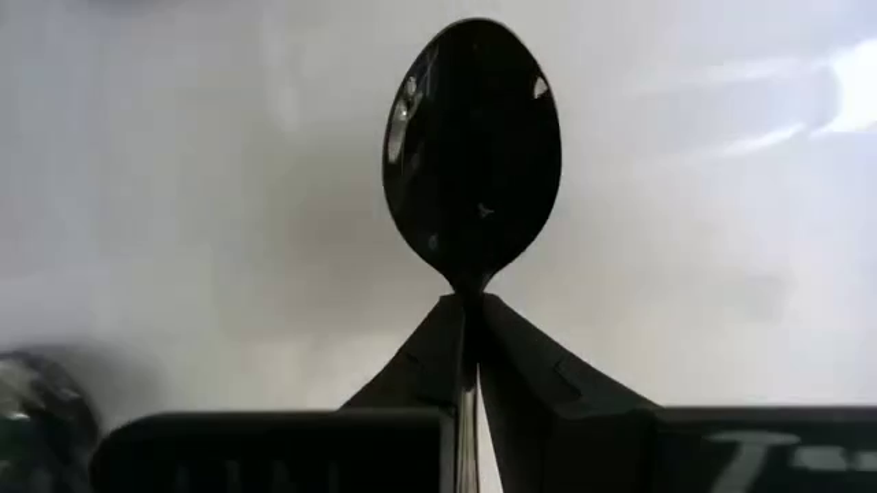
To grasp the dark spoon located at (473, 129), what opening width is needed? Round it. 4 centimeters
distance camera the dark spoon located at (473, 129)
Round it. 9 centimeters
